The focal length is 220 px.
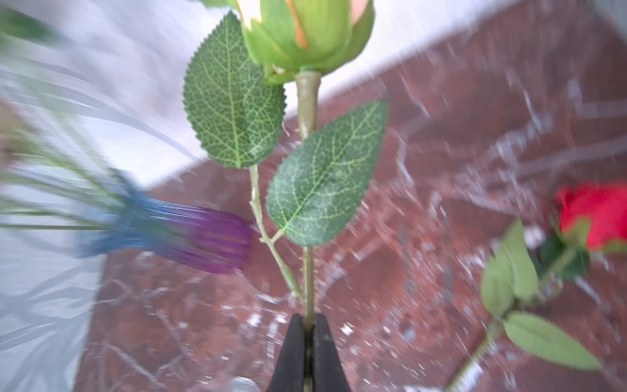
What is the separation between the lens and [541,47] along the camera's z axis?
304 millimetres

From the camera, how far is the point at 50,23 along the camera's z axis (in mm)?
335

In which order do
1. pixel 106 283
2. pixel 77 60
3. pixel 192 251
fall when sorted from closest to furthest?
pixel 192 251, pixel 77 60, pixel 106 283

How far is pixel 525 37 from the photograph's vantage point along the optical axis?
31.8cm

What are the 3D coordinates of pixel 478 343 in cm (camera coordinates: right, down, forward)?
(18.7, 14.7, 23.7)

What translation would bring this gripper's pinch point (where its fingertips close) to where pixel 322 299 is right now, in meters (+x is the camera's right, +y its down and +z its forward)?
(0.027, 0.090, 0.232)

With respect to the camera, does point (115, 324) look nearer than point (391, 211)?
No

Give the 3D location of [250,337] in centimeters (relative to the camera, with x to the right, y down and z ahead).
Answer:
(-8.9, 21.2, 35.9)

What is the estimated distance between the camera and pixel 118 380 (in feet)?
1.52

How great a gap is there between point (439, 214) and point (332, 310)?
0.19 meters

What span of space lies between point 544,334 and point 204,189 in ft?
1.93

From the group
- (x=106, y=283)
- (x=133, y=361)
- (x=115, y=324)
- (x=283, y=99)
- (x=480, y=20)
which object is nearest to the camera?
(x=283, y=99)

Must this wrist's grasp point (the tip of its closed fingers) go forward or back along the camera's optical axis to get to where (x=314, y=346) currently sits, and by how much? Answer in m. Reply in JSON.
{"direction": "back", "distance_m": 0.020}

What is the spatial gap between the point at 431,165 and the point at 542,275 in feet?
0.53

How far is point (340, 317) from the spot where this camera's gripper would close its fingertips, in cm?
24.3

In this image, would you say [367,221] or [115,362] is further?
[115,362]

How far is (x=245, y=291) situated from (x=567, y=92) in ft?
1.73

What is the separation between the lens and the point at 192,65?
0.281ft

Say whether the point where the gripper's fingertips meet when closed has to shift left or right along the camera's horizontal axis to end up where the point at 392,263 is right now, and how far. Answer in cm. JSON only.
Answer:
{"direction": "right", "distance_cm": 11.9}

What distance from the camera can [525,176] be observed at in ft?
0.87

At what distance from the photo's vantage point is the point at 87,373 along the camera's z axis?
518mm

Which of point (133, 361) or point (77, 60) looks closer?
point (77, 60)

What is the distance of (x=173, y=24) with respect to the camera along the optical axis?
13.94 inches

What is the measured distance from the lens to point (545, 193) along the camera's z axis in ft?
0.83

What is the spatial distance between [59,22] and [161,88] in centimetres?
14.4

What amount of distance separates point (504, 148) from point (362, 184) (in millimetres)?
324

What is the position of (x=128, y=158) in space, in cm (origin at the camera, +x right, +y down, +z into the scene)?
(-48.6, -10.0, 60.7)
